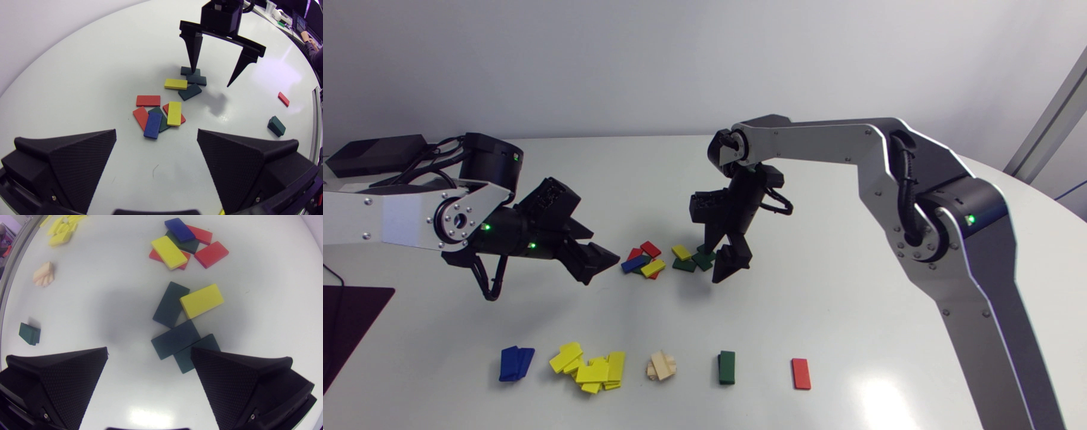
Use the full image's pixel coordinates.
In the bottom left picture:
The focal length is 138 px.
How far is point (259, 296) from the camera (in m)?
0.123
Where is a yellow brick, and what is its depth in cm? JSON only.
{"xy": [201, 300], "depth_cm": 12.2}
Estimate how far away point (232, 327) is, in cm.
12.1
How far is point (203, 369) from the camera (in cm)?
8.7
